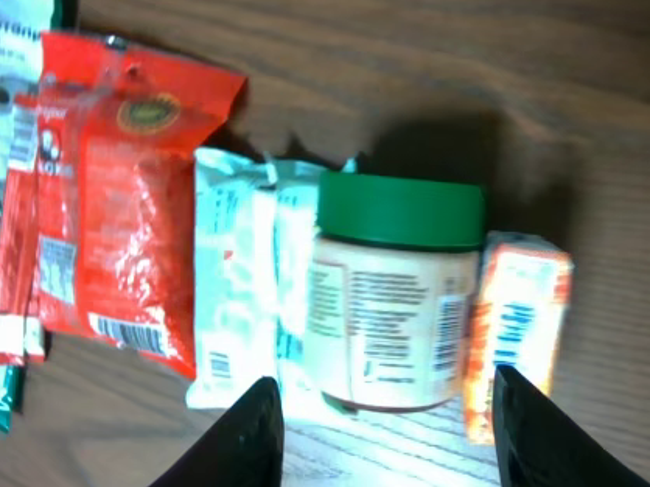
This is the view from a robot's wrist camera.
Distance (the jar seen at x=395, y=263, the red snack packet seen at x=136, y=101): 16.5 cm.
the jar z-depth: 16.8 cm.
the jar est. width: 5.6 cm.
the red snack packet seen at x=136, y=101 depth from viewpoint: 24.7 cm.
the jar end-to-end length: 7.9 cm.
